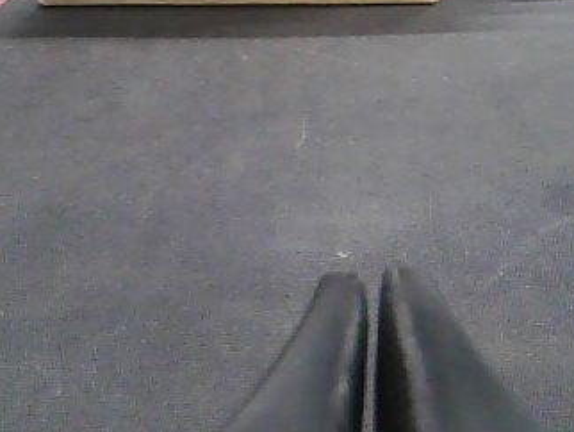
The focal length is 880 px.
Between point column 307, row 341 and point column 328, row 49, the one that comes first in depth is point column 307, row 341.
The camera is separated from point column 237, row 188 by 57 cm.
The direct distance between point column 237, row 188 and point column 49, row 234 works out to 12 cm.
